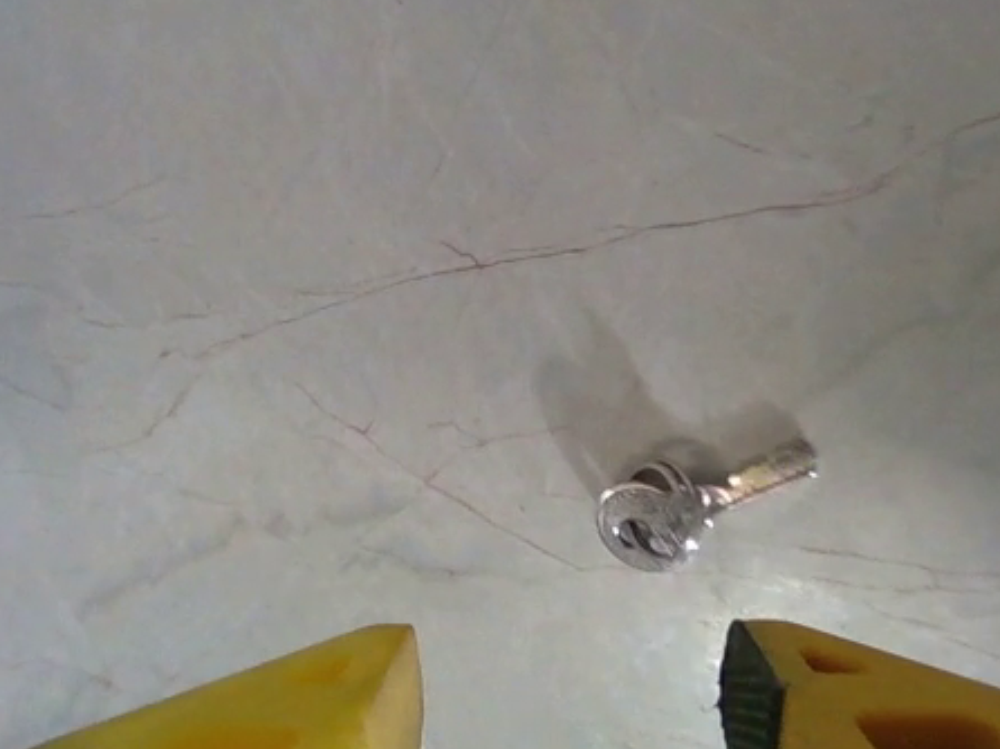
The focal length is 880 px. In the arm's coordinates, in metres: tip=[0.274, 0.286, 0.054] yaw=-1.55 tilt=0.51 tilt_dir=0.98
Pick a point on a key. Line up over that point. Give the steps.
Key: pixel (696, 503)
Where the gripper would land: (691, 530)
Error right in the picture ~ 0.001 m
Error up in the picture ~ 0.004 m
Picture right, in the arm's axes = (cos(yaw), sin(yaw)) = (cos(-1.55), sin(-1.55)) = (0.021, -1.000)
Picture up, in the arm's axes = (-sin(yaw), cos(yaw)) = (1.000, 0.021)
Move = error right * picture right + error up * picture up = 0.001 * (0.021, -1.000) + 0.004 * (1.000, 0.021) = (0.004, -0.001) m
New position = tip + move = (0.274, 0.286) + (0.004, -0.001) = (0.278, 0.285) m
Distance to move = sqrt(0.004**2 + (-0.001)**2) = 0.004 m
Lined up before the move (within 0.02 m)? 0.004 < 0.02, so yes
